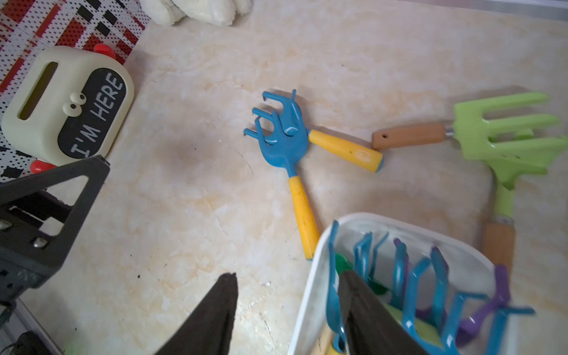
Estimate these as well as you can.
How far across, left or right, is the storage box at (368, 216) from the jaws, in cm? right 8.2 centimeters
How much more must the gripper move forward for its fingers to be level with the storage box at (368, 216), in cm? 10.0 centimeters
